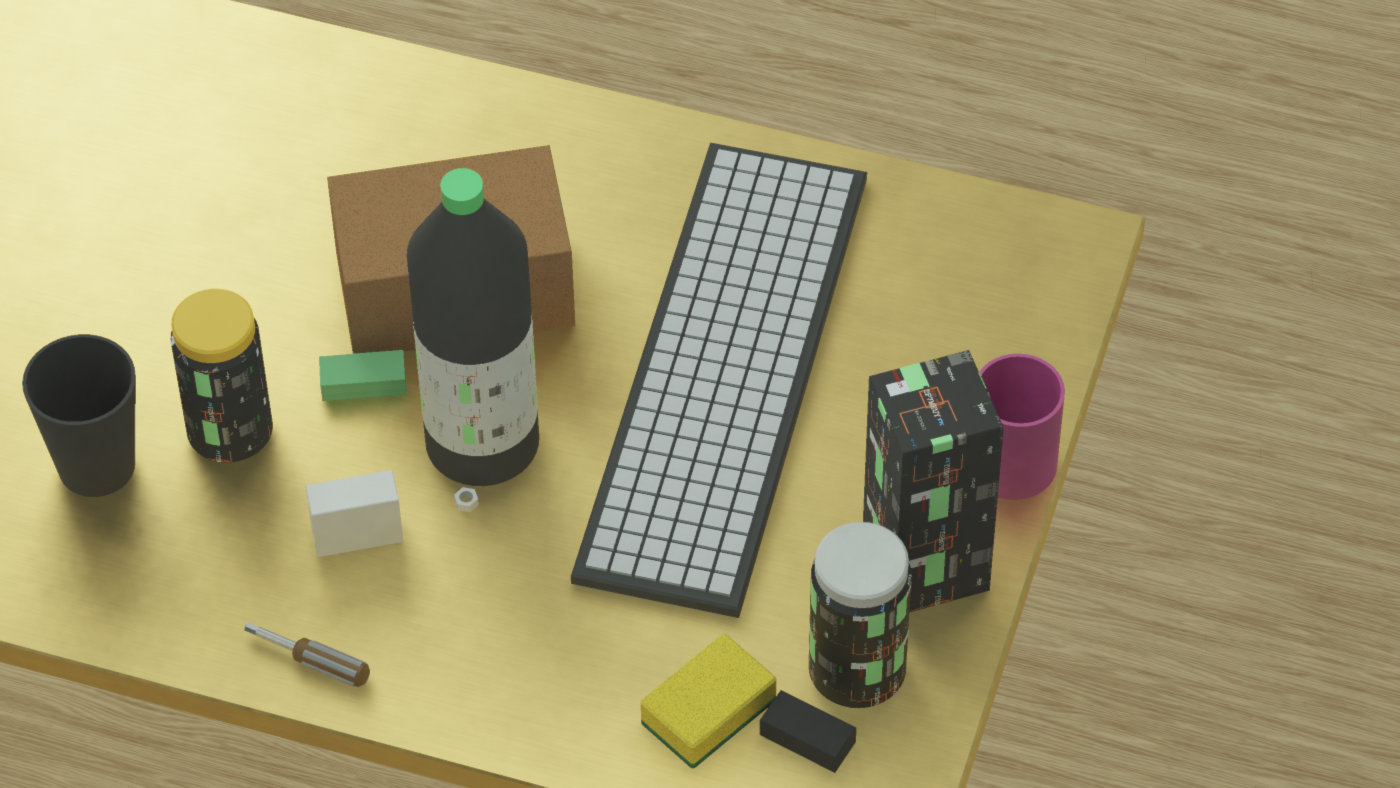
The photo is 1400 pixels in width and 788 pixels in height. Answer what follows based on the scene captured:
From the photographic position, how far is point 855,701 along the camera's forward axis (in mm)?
3161

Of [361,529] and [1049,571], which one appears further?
[1049,571]

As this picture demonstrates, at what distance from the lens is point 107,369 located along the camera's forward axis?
3.264 meters

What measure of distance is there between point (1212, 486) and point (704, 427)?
1.058 meters

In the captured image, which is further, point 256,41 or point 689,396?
point 256,41

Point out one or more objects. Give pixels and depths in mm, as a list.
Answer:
- box (354, 513): 3222 mm
- mug (1026, 421): 3311 mm

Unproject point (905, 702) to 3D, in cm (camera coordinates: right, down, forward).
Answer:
(15.1, 22.7, 317.8)

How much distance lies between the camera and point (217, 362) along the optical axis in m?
3.205

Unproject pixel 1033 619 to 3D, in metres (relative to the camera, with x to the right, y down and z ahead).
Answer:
(0.321, 0.217, 4.149)

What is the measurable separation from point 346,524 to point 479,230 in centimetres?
27.9

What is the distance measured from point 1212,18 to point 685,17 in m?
0.562

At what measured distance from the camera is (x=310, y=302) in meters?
3.402

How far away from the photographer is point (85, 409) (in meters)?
3.301

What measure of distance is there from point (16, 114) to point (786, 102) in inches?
47.59

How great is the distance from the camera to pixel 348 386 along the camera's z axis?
3.333 m

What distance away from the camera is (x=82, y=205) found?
3.462m

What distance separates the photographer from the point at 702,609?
126.90 inches

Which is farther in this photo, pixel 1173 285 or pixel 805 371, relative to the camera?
pixel 1173 285
